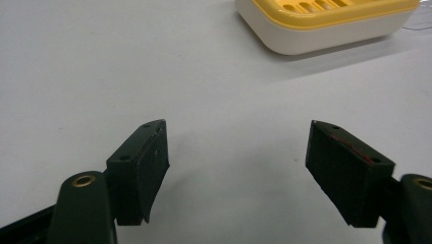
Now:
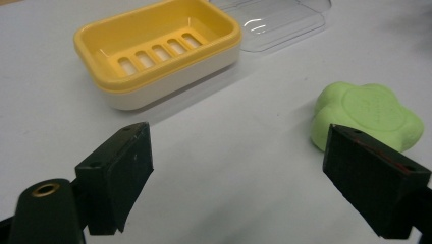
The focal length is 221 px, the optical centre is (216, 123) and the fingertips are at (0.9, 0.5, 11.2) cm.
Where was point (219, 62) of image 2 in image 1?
[384, 27]
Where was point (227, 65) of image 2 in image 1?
[385, 35]
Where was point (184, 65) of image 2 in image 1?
[360, 17]
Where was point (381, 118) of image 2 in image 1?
out of view
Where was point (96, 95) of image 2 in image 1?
[243, 34]
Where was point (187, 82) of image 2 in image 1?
[348, 40]
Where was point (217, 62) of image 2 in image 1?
[385, 25]
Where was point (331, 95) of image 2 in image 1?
out of view
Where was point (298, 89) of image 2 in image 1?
out of view
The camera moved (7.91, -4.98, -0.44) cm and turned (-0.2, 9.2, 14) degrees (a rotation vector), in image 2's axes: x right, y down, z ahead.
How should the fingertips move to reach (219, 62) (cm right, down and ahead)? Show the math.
Match in image 1: (384, 27)
Lens distortion: small
With the camera's turn undone = (384, 27) rotated by (0.2, -9.2, -14) degrees = (310, 4)
Shift in x = 310 - 219 = 91 px
Pixels from centre = 310 - 216 = 94 px
Depth = (focal length × move right - pixels from centre × move ahead) / shift = (221 × 7.91 - 94 × (-0.44)) / 91 = (1748.11 - (-41.36)) / 91 = 1789.47 / 91 = 19.7 cm
Right of the camera = (x - centre x) × depth / focal length = (219 - 216) × 19.7 / 221 = 0.3 cm
Down from the camera = (y - centre y) × depth / focal length = (62 - 123) × 19.7 / 221 = -5.4 cm
Offset = (right, down, depth) - fingertips = (0.3, -5.4, 19.7) - (0.9, 0.5, 11.2) = (-0.6, -5.9, 8.5) cm
Would the fingertips close on that exact spot? no
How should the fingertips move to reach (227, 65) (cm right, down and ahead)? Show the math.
Match in image 1: (385, 35)
Lens distortion: small
With the camera's turn undone = (385, 35) rotated by (0.2, -9.2, -14) degrees = (312, 11)
Shift in x = 312 - 227 = 85 px
Pixels from centre = 312 - 216 = 96 px
Depth = (focal length × move right - pixels from centre × move ahead) / shift = (221 × 7.91 - 96 × (-0.44)) / 85 = (1748.11 - (-42.24)) / 85 = 1790.35 / 85 = 21.1 cm
Right of the camera = (x - centre x) × depth / focal length = (227 - 216) × 21.1 / 221 = 1.1 cm
Down from the camera = (y - centre y) × depth / focal length = (65 - 123) × 21.1 / 221 = -5.5 cm
Offset = (right, down, depth) - fingertips = (1.1, -5.5, 21.1) - (0.9, 0.5, 11.2) = (0.2, -6.0, 9.9) cm
Would the fingertips close on that exact spot? no
